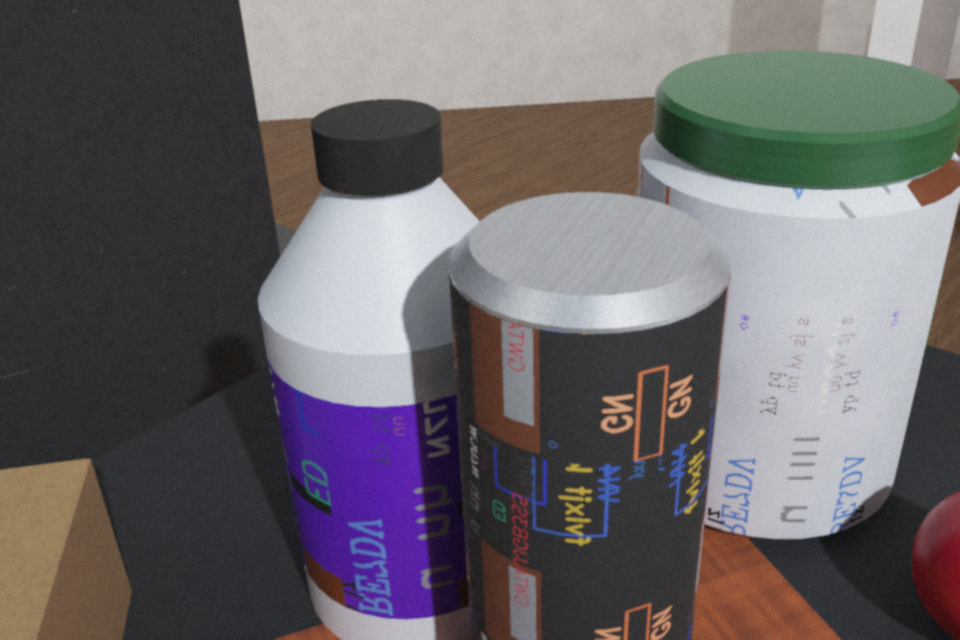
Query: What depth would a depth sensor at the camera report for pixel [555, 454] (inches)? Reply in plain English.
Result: About 6.8 in from the camera.
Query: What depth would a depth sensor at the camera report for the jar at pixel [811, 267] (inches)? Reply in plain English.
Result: Roughly 9.5 in.
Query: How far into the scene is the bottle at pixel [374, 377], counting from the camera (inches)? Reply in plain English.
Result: 8.4 in or so.
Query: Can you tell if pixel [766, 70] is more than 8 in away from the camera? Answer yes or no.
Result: Yes.
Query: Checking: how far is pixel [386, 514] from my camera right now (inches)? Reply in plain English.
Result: 9.2 in from the camera.
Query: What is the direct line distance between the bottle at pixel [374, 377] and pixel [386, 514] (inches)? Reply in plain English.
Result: I get 1.6 in.
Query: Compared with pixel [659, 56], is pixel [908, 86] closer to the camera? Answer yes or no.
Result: Yes.
